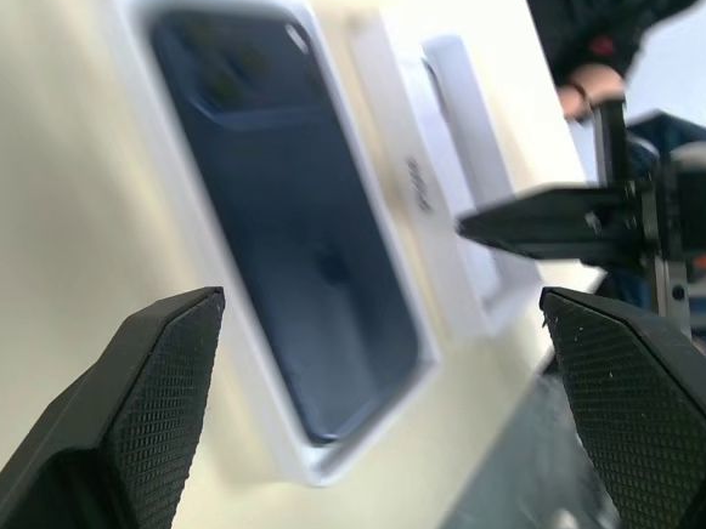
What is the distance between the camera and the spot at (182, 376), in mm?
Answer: I'd estimate 77 mm.
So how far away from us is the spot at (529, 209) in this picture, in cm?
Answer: Depth: 20.1 cm.
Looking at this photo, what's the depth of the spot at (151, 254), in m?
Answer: That's 0.144 m.
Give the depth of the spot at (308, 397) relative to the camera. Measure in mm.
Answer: Roughly 161 mm from the viewpoint.
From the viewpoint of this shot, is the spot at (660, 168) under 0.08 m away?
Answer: No
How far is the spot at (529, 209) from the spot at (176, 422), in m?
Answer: Around 0.168 m.
